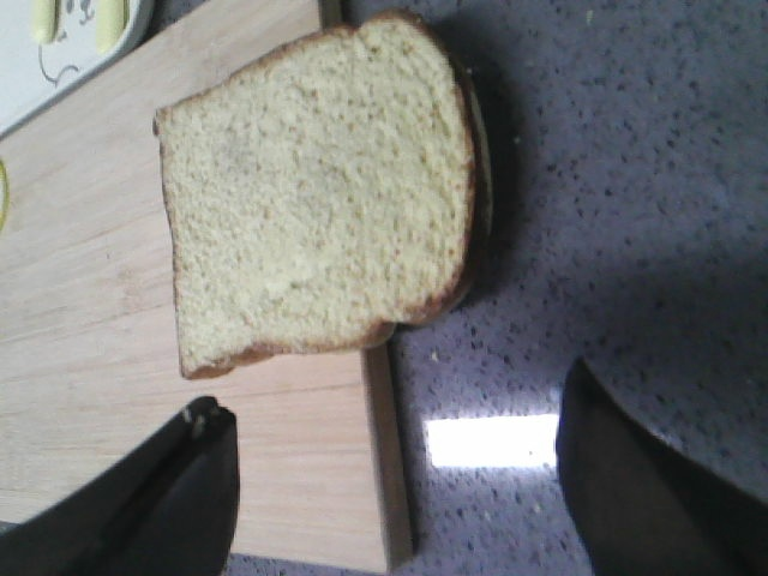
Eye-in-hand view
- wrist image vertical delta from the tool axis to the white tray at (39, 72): 5.8 cm up
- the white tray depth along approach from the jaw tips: 31.2 cm
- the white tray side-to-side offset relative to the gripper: 22.9 cm left
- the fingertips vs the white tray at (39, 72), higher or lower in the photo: lower
